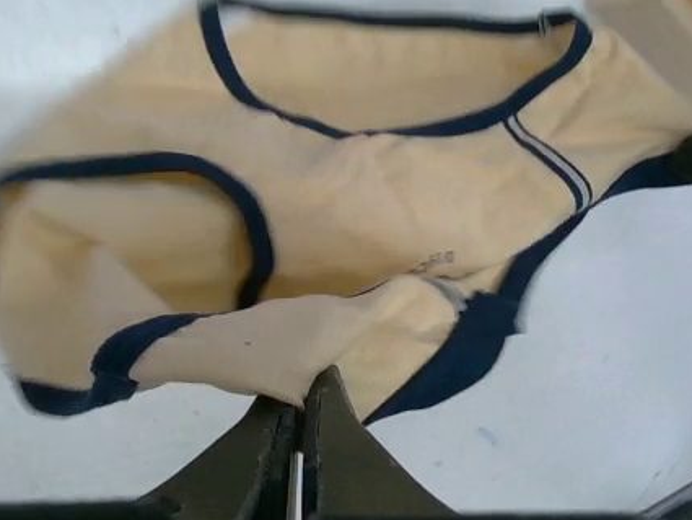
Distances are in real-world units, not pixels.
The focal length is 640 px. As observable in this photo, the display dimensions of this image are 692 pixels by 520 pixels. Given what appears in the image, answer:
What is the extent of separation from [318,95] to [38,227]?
130 millimetres

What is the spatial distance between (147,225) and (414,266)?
0.10 metres

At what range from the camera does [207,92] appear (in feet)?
0.88

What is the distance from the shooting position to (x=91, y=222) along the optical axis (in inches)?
9.01

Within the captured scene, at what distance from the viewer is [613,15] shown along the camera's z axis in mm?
408

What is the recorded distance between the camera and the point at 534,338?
1.429ft

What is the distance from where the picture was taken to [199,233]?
0.24m

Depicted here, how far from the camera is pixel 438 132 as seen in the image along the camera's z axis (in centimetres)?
26.1

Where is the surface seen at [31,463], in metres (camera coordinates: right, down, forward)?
(-0.128, 0.083, 0.255)

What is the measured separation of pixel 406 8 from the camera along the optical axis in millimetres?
328

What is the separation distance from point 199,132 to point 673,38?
0.32m

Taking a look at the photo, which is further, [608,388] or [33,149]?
[608,388]

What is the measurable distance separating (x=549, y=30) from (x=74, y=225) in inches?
8.10

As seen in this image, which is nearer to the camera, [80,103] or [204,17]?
[80,103]

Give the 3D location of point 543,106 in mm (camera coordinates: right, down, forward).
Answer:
(80, -62, 256)

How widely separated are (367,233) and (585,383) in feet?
1.03

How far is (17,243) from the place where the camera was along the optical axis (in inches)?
8.66

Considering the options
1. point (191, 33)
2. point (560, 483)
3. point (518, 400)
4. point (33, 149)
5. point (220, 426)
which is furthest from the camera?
point (560, 483)

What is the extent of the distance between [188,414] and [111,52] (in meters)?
0.16

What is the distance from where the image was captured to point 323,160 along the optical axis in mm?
254

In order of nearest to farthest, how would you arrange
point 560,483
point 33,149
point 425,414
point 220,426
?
point 33,149 → point 220,426 → point 425,414 → point 560,483

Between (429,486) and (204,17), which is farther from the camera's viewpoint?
(429,486)

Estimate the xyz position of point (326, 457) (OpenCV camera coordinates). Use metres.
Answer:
(-0.003, 0.028, 0.089)
